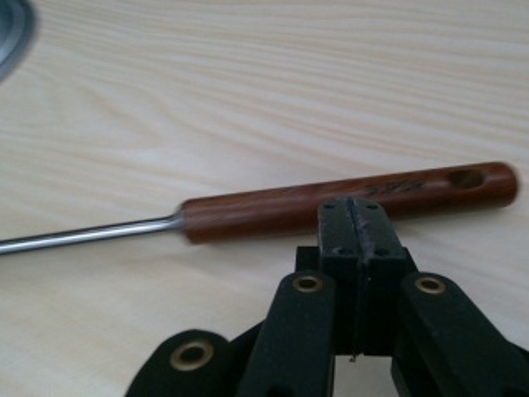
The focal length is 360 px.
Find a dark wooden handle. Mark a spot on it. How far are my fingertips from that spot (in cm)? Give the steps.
Where the fingertips would meet: pixel (340, 219), depth ≈ 11.2 cm
Dark wooden handle: pixel (476, 186), depth ≈ 13.5 cm
Forward = object depth - fingertip depth = 13.5 - 11.2 = 2.3 cm
Right of the fingertips ≈ 5.4 cm
Down from the fingertips ≈ -1.1 cm
Distance = √(forward² + right² + down²) = √(2.3² + 5.4² + (-1.1)²) = 6.0 cm
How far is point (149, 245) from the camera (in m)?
0.145
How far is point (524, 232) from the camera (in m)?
0.140
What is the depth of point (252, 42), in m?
0.208
